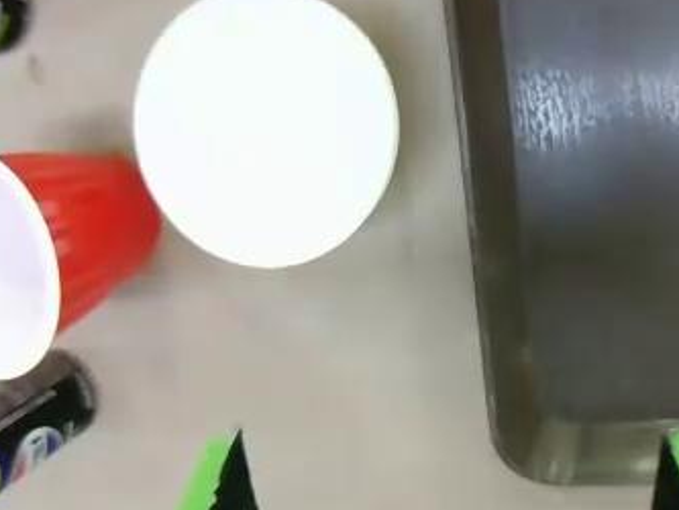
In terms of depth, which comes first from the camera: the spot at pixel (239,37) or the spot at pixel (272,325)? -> The spot at pixel (239,37).
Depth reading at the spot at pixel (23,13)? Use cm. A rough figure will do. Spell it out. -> Thirty-six centimetres.
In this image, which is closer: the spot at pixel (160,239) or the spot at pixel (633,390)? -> The spot at pixel (633,390).
